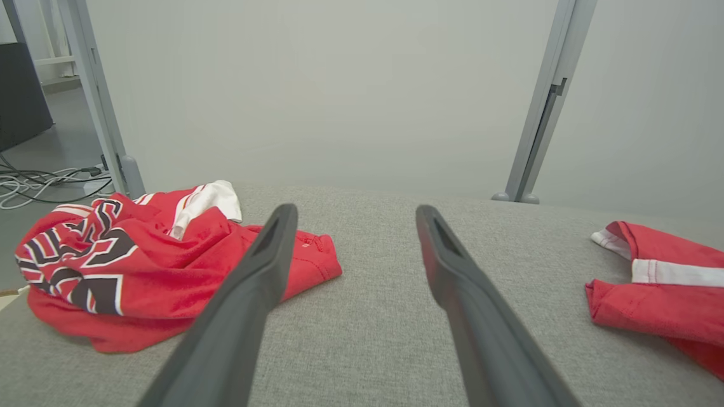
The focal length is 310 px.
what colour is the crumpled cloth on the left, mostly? it's mostly red, with some white and black.
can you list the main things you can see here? there are two red and white pieces of clothing, two dark gripper fingers, pale panels with grey metal posts, and some cables on the floor at the left.
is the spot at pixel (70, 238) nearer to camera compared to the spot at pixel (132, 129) Yes
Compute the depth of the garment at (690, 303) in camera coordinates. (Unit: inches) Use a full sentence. From where the picture was taken, the garment at (690, 303) is about 8.3 inches away.
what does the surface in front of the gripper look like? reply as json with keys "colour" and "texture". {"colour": "grey", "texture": "fabric-like"}
